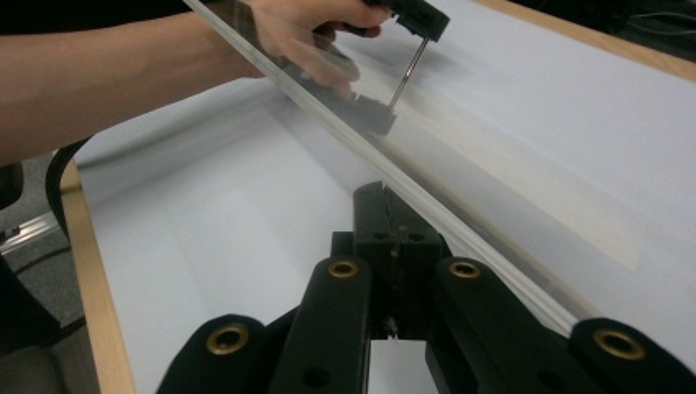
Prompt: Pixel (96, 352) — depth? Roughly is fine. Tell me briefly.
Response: 22 cm, roughly.

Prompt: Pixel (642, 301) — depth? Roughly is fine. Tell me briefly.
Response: 21 cm, roughly.

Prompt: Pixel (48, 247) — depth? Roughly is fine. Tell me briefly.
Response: 100 cm, roughly.

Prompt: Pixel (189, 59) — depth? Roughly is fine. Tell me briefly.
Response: 29 cm, roughly.

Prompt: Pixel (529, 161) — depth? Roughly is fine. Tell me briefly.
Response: 28 cm, roughly.

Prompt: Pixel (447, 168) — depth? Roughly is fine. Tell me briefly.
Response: 29 cm, roughly.

